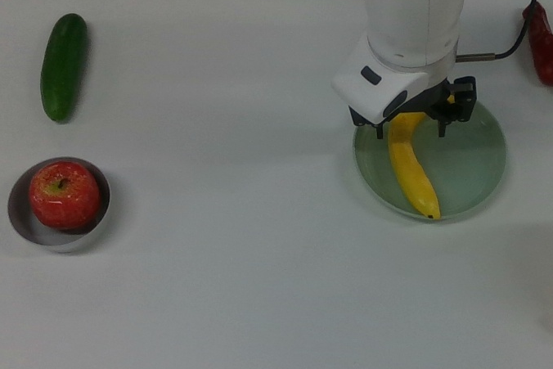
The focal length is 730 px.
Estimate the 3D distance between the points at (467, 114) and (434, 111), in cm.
4.2
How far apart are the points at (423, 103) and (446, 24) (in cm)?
14.1
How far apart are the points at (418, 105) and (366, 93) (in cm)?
8.8
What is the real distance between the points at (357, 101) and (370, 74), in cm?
2.8
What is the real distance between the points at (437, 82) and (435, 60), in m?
0.045
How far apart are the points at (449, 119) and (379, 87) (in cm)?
18.0
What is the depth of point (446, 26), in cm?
62.3
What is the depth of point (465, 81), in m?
0.800
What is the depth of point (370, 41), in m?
0.683
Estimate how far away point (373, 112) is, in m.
0.685
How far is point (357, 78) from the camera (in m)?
0.692
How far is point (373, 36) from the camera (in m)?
0.668
